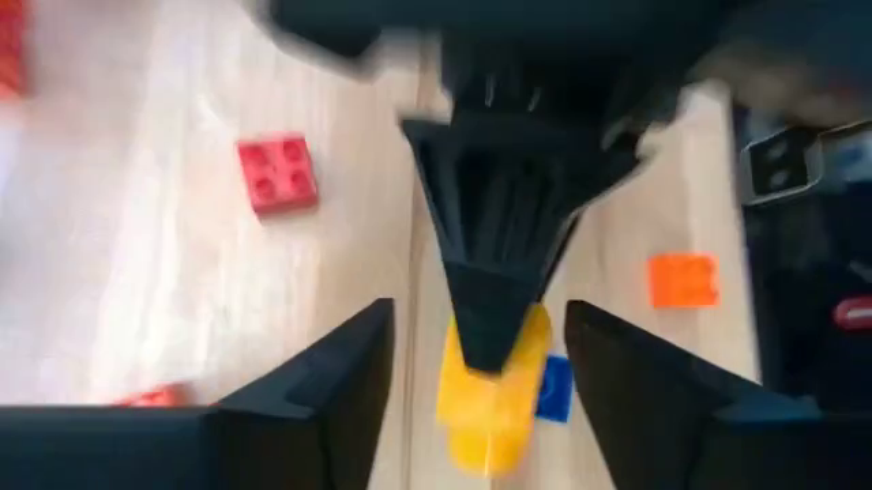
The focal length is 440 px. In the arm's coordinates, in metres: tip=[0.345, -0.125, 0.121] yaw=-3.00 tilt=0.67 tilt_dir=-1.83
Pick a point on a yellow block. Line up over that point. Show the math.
Yellow block: at (485, 403)
Spot straight below the gripper: (388, 347)
Gap right in the picture ≈ 0.013 m
Gap up in the picture ≈ -0.020 m
Picture right, in the arm's axes = (cos(yaw), sin(yaw)) = (cos(-3.00), sin(-3.00)) = (-0.990, -0.141)
Picture up, in the arm's axes = (-sin(yaw), cos(yaw)) = (0.141, -0.990)
Move = gap right × picture right + gap up × picture up = 0.013 × (-0.990, -0.141) + (-0.020) × (0.141, -0.990) = (-0.016, 0.018) m
Target = tip + move = (0.345, -0.125) + (-0.016, 0.018) = (0.329, -0.107) m
Length of the move = √((-0.016)² + 0.018²) = 0.024 m
Already lined up (within 0.02 m)? 0.024 ≥ 0.02, so no
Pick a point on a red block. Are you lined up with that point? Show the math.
Red block: at (277, 161)
Spot straight below the gripper: (388, 347)
Gap right in the picture ≈ -0.060 m
Gap up in the picture ≈ 0.085 m
Picture right, in the arm's axes = (cos(yaw), sin(yaw)) = (cos(-3.00), sin(-3.00)) = (-0.990, -0.141)
Picture up, in the arm's axes = (-sin(yaw), cos(yaw)) = (0.141, -0.990)
Move = gap right × picture right + gap up × picture up = -0.060 × (-0.990, -0.141) + 0.085 × (0.141, -0.990) = (0.071, -0.076) m
Target = tip + move = (0.345, -0.125) + (0.071, -0.076) = (0.416, -0.201) m
Length of the move = √(0.071² + (-0.076)²) = 0.104 m
Lined up (within 0.02 m)? 0.104 ≥ 0.02, so no
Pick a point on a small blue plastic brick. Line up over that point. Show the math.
Small blue plastic brick: at (555, 392)
Spot straight below the gripper: (388, 347)
Gap right in the picture ≈ 0.081 m
Gap up in the picture ≈ -0.022 m
Picture right, in the arm's axes = (cos(yaw), sin(yaw)) = (cos(-3.00), sin(-3.00)) = (-0.990, -0.141)
Picture up, in the arm's axes = (-sin(yaw), cos(yaw)) = (0.141, -0.990)
Move = gap right × picture right + gap up × picture up = 0.081 × (-0.990, -0.141) + (-0.022) × (0.141, -0.990) = (-0.083, 0.010) m
Target = tip + move = (0.345, -0.125) + (-0.083, 0.010) = (0.262, -0.115) m
Length of the move = √((-0.083)² + 0.010²) = 0.084 m
Already lined up (within 0.02 m)? 0.084 ≥ 0.02, so no
